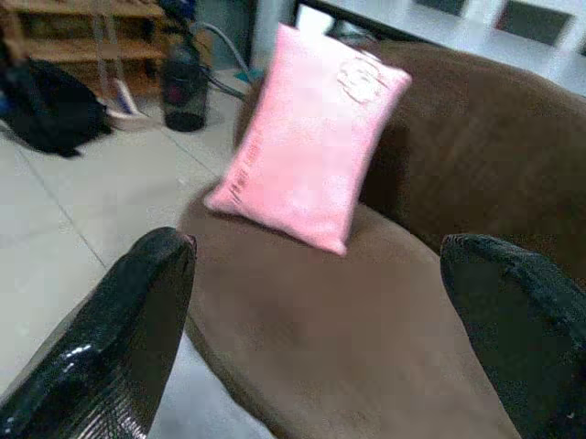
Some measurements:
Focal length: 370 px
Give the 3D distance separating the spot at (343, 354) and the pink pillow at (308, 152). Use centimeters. Estimated: 34.0 centimeters.
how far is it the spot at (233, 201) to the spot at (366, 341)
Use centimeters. Around 33.2 centimeters, point to point.
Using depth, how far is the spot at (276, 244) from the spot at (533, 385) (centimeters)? Just about 60.0 centimeters.
